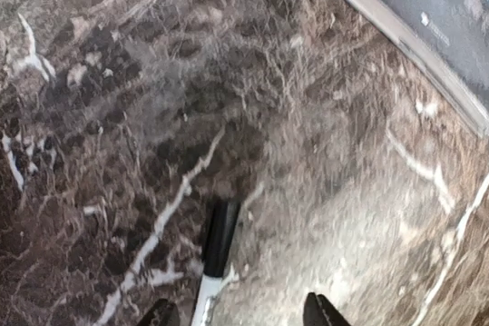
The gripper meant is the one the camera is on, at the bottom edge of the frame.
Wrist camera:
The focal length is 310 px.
Measure the sideways offset of the black-capped marker seen at (220, 241) from the jaws. Measure in cm. Roughly is fine. Answer in JSON. Count left as positive. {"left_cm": 1}
How far must you still advance to be level with the black-capped marker seen at (220, 241), in cm? Roughly is fine. Answer in JSON. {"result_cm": 6}
